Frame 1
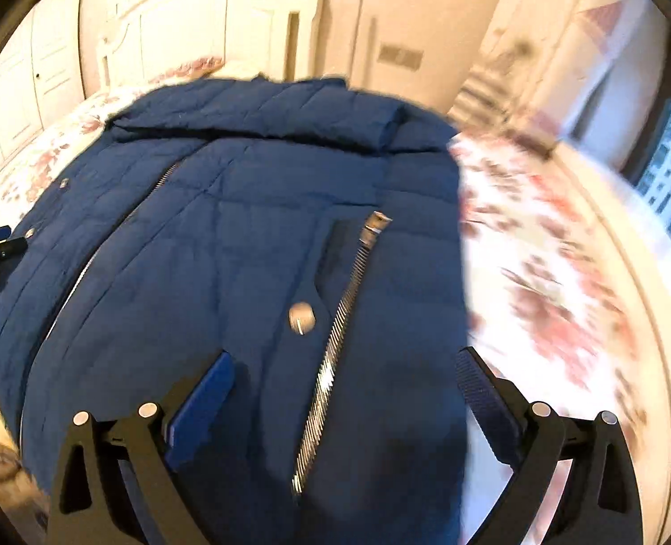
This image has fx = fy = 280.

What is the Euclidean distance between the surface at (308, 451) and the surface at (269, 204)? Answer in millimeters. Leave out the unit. 154
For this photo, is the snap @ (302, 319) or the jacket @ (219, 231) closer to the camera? snap
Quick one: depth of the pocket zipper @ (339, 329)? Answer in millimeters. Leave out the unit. 135
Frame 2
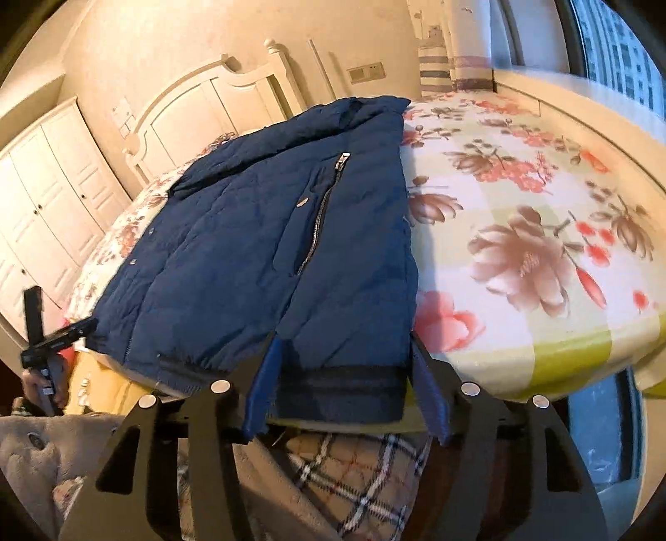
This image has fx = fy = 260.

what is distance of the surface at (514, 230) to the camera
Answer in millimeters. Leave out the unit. 143
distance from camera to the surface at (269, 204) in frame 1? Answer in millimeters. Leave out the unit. 183
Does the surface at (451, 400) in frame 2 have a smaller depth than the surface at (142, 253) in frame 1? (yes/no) Yes.
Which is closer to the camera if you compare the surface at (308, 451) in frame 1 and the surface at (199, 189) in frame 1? surface at (308, 451) in frame 1
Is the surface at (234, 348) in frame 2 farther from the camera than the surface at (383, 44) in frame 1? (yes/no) No.
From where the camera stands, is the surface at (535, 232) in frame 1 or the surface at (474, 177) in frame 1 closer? surface at (535, 232) in frame 1
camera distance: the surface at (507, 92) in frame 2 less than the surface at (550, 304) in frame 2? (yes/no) No.
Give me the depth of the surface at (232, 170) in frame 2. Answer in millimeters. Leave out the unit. 385
